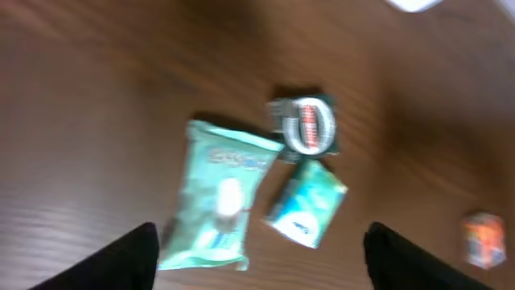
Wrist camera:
distance camera to the pale green packet located at (231,155) ... 22 cm.
breadth of the snack bag located at (304,209) ... 6 cm.
